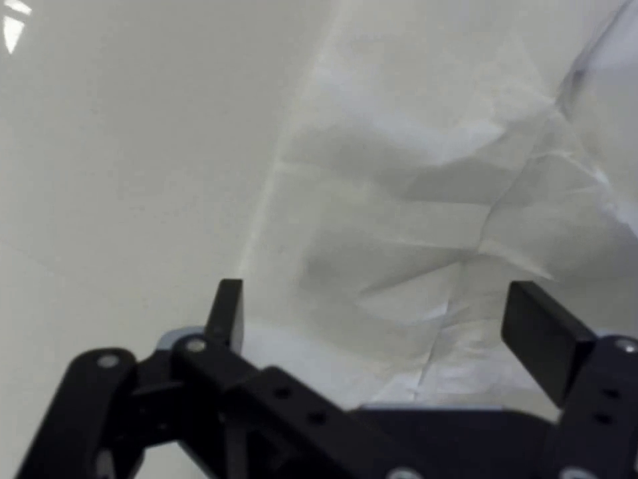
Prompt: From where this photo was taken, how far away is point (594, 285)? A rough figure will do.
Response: 20 cm

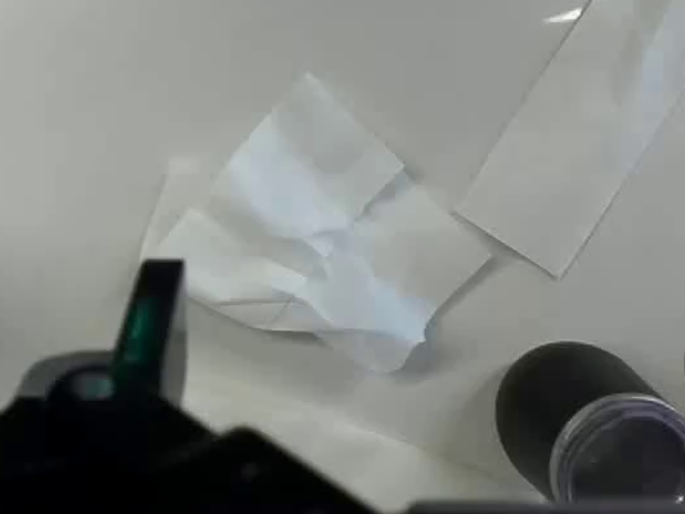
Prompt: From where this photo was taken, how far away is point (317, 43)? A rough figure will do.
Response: 55 cm

